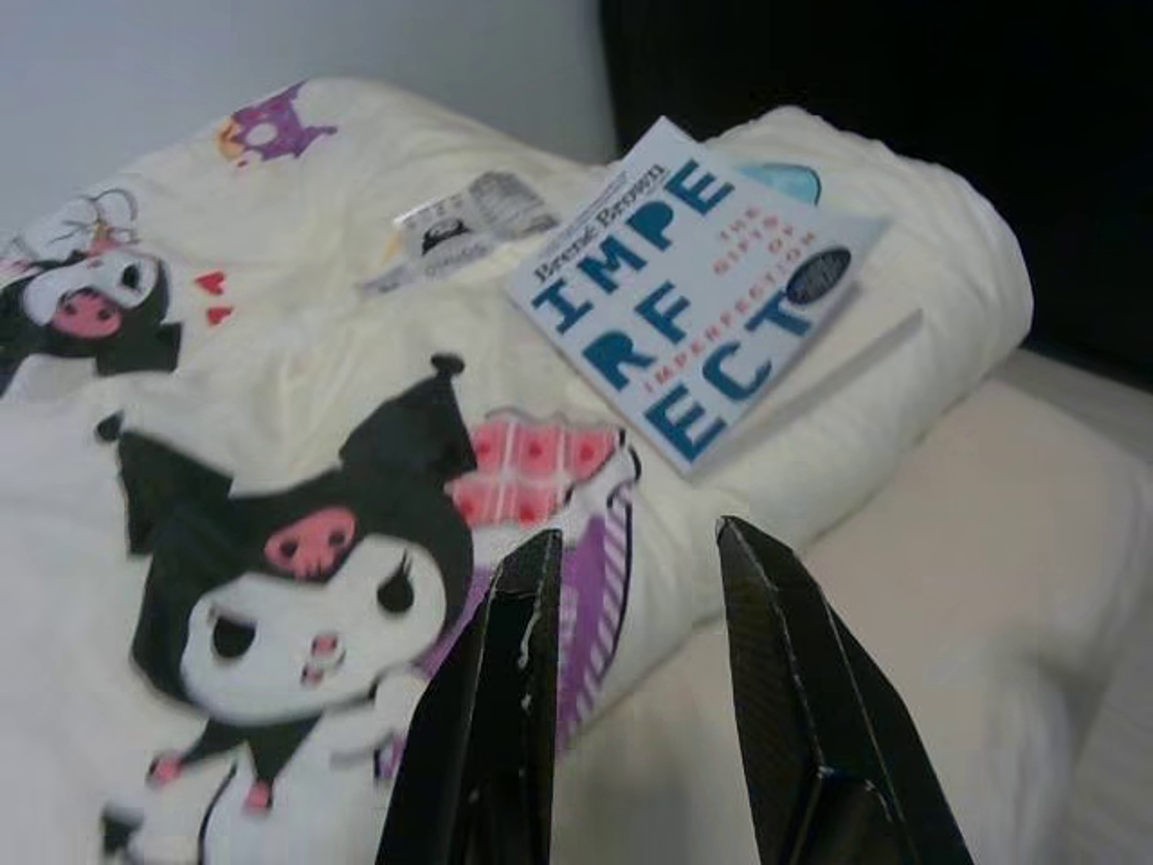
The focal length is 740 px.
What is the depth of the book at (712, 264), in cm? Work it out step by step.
Physical span ≈ 14.8 cm
Edge pixels: (597, 386), (784, 189)
Span in the image = √((784 − 597)² + (386 − 189)²) = 272 px
Distance from the camera = focal length × physical span ÷ span in the image = 740 × 14.8 ÷ 272 = 40.3 cm
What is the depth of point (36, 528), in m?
0.335
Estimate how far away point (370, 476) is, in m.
0.341
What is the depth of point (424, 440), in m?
0.353
